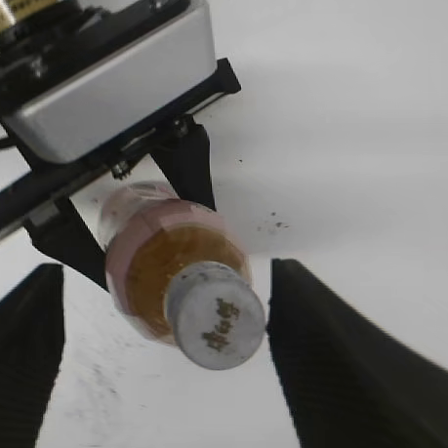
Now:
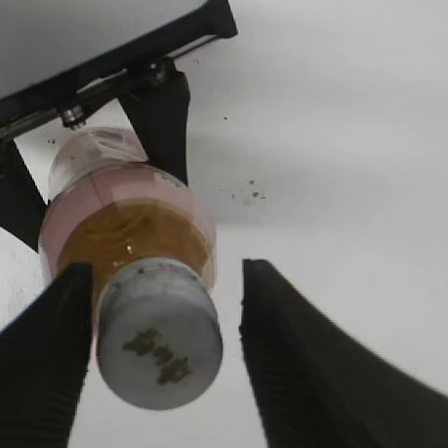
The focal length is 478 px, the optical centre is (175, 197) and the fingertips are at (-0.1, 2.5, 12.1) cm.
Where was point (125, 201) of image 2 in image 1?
[170, 226]
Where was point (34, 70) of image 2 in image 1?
[104, 132]
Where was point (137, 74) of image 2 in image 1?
[164, 130]
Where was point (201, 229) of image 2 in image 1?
[234, 242]
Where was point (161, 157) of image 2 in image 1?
[192, 195]
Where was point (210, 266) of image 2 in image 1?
[245, 272]
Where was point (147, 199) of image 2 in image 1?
[187, 223]
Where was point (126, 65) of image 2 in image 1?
[156, 125]
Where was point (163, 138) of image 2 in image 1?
[192, 178]
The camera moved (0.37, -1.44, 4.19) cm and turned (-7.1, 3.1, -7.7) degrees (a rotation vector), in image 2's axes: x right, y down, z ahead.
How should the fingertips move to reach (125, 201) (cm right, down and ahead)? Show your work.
In image 1: (170, 226)
Lens distortion: small
With the camera's turn undone = (170, 226) rotated by (7.1, -3.1, 7.7) degrees = (144, 164)
Parallax in y = 164 - 201 = -37 px
Pixels from centre = 164 - 197 = -33 px
Depth = (focal length · move down - pixels from centre · move ahead) / parallax = (478 · (-1.44) - (-33) · 4.19) / (-37) = (-688.32 - (-138.27)) / (-37) = -550.05 / (-37) = 14.9 cm
Right of the camera = (x - centre x) · depth / focal length = (125 - 175) · 14.9 / 478 = -1.6 cm
Down from the camera = (y - centre y) · depth / focal length = (201 - 197) · 14.9 / 478 = 0.1 cm
Offset = (right, down, depth) - fingertips = (-1.6, 0.1, 14.9) - (-0.1, 2.5, 12.1) = (-1.5, -2.4, 2.8) cm
Between the fingers? no
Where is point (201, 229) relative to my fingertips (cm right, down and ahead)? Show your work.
In image 1: (234, 242)
Lens distortion: small
With the camera's turn undone = (234, 242) rotated by (7.1, -3.1, 7.7) degrees = (205, 188)
Parallax in y = 188 - 229 = -41 px
Pixels from centre = 188 - 197 = -9 px
Depth = (focal length · move down - pixels from centre · move ahead) / parallax = (478 · (-1.44) - (-9) · 4.19) / (-41) = (-688.32 - (-37.71)) / (-41) = -650.61 / (-41) = 15.9 cm
Right of the camera = (x - centre x) · depth / focal length = (201 - 175) · 15.9 / 478 = 0.9 cm
Down from the camera = (y - centre y) · depth / focal length = (229 - 197) · 15.9 / 478 = 1.1 cm
Offset = (right, down, depth) - fingertips = (0.9, 1.1, 15.9) - (-0.1, 2.5, 12.1) = (1.0, -1.4, 3.8) cm
Between the fingers? no
